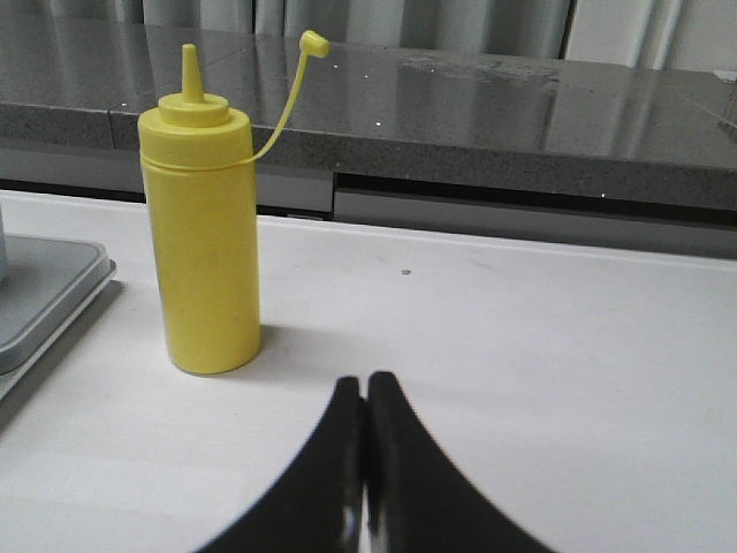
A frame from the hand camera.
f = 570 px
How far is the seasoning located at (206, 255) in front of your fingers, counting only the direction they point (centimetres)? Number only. 20.6
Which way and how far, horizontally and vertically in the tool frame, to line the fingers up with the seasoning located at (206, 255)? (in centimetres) 9.5 left / 3.8 down
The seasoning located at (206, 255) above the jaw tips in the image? yes
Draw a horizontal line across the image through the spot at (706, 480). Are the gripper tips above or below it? above
